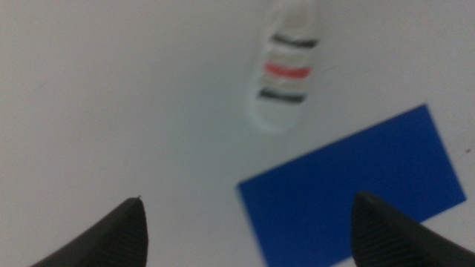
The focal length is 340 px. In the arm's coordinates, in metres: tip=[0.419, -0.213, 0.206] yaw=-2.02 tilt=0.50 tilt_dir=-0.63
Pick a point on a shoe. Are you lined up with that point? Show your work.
Shoe: at (286, 70)
Spot straight below the gripper: (226, 189)
Gap right in the picture ≈ 0.059 m
Gap up in the picture ≈ 0.105 m
Picture right, in the arm's axes = (cos(yaw), sin(yaw)) = (cos(-2.02), sin(-2.02)) = (-0.434, -0.901)
Picture up, in the arm's axes = (-sin(yaw), cos(yaw)) = (0.901, -0.434)
Move = gap right × picture right + gap up × picture up = 0.059 × (-0.434, -0.901) + 0.105 × (0.901, -0.434) = (0.069, -0.099) m
Target = tip + move = (0.419, -0.213) + (0.069, -0.099) = (0.488, -0.312) m
Distance to move = √(0.069² + (-0.099)²) = 0.121 m
Lined up (within 0.02 m)? 0.121 ≥ 0.02, so no
